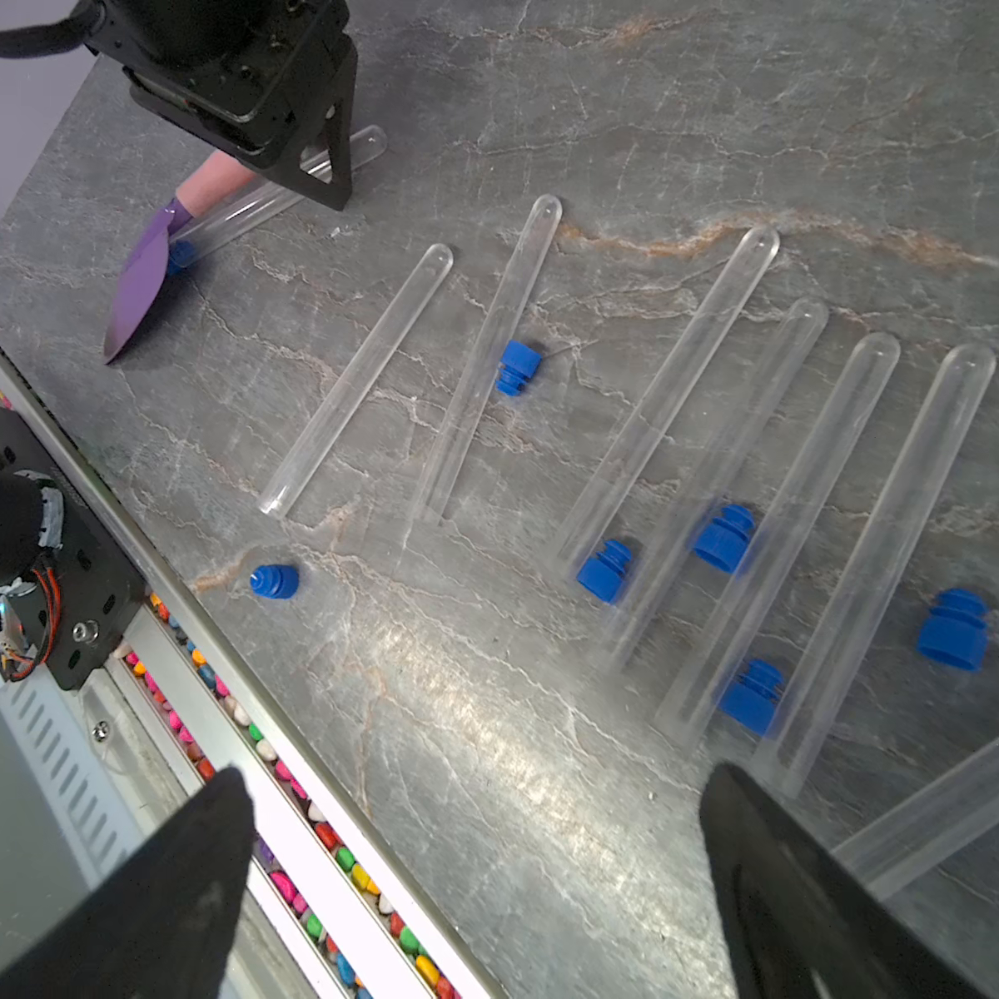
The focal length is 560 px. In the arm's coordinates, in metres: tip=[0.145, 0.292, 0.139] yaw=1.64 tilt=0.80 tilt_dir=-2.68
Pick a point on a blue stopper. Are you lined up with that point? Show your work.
Blue stopper: at (955, 626)
Going straight down, the gripper lands at: (602, 718)
Gap right in the picture ~ 0.108 m
Gap up in the picture ~ 0.031 m
Picture right, in the arm's axes = (cos(yaw), sin(yaw)) = (cos(1.64), sin(1.64)) = (-0.069, 0.998)
Picture up, in the arm's axes = (-sin(yaw), cos(yaw)) = (-0.998, -0.069)
Move = gap right * picture right + gap up * picture up = 0.108 * (-0.069, 0.998) + 0.031 * (-0.998, -0.069) = (-0.038, 0.106) m
Goal = tip + move = (0.145, 0.292) + (-0.038, 0.106) = (0.107, 0.398) m
Distance to move = sqrt((-0.038)**2 + 0.106**2) = 0.113 m
Lined up (within 0.02 m)? 0.113 >= 0.02, so no
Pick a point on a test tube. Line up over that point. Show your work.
Test tube: at (395, 324)
Going straight down, the gripper lands at: (602, 718)
Gap right in the picture ~ -0.093 m
Gap up in the picture ~ 0.169 m
Picture right, in the arm's axes = (cos(yaw), sin(yaw)) = (cos(1.64), sin(1.64)) = (-0.069, 0.998)
Picture up, in the arm's axes = (-sin(yaw), cos(yaw)) = (-0.998, -0.069)
Move = gap right * picture right + gap up * picture up = -0.093 * (-0.069, 0.998) + 0.169 * (-0.998, -0.069) = (-0.162, -0.104) m
Goal = tip + move = (0.145, 0.292) + (-0.162, -0.104) = (-0.017, 0.188) m
Distance to move = sqrt((-0.162)**2 + (-0.104)**2) = 0.193 m
Lined up already (within 0.02 m)? 0.193 >= 0.02, so no
